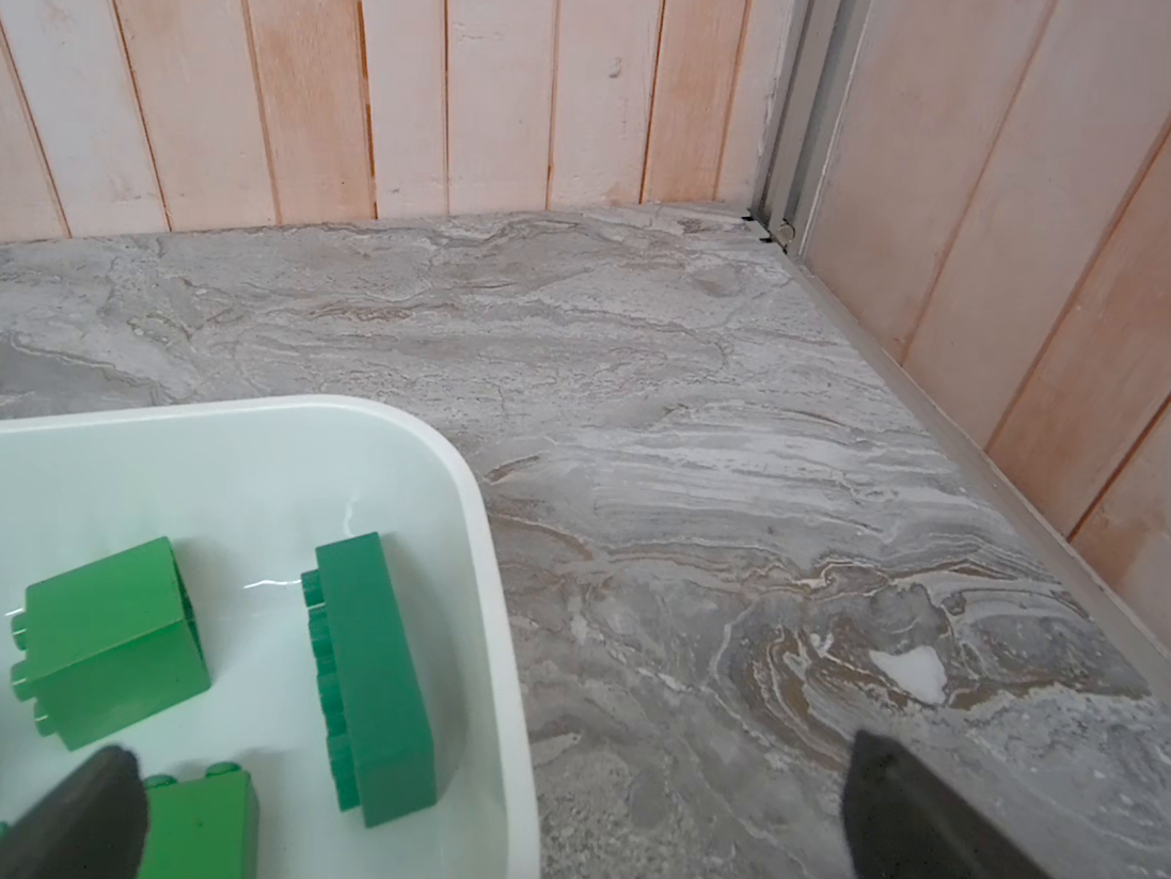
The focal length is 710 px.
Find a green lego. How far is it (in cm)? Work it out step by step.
Location: (103, 624)
Edges: (74, 570), (130, 723)
Size in pixels = sqrt((130 - 74)^2 + (723 - 570)^2) = 163 px
Real size ≈ 4.3 cm
Depth = focal length * real size / size in pixels = 710 * 4.3 / 163 = 18.7 cm
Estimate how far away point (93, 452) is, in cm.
20.7
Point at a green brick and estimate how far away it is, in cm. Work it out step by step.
Location: (380, 736)
Edges: (318, 691), (415, 670)
Size in pixels = sqrt((415 - 318)^2 + (691 - 670)^2) = 99 px
Real size ≈ 2.6 cm
Depth = focal length * real size / size in pixels = 710 * 2.6 / 99 = 18.6 cm
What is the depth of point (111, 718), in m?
0.20
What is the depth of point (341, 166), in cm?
46.8
